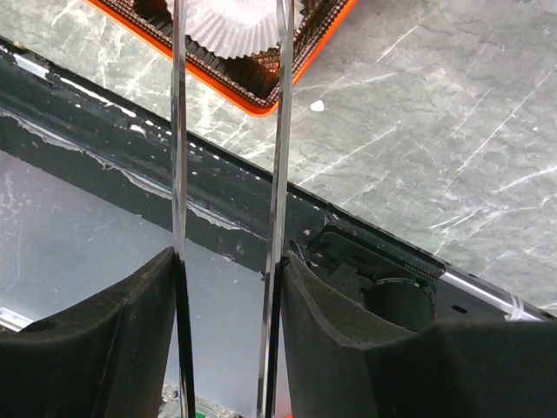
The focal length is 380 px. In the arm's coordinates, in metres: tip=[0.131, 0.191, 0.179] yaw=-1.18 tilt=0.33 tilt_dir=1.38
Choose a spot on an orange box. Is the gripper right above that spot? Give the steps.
Orange box: at (242, 77)
Going straight down, the gripper lands at: (299, 89)
Offset right in the picture ≈ -0.032 m
Offset up in the picture ≈ 0.020 m
Picture right, in the arm's axes = (cos(yaw), sin(yaw)) = (cos(-1.18), sin(-1.18)) = (0.381, -0.925)
Picture up, in the arm's axes = (-sin(yaw), cos(yaw)) = (0.925, 0.381)
Move = offset right × picture right + offset up × picture up = -0.032 × (0.381, -0.925) + 0.020 × (0.925, 0.381) = (0.006, 0.037) m
New position = tip + move = (0.131, 0.191) + (0.006, 0.037) = (0.137, 0.228) m
Length of the move = √(0.006² + 0.037²) = 0.037 m
Lined up (within 0.02 m)? 0.037 ≥ 0.02, so no
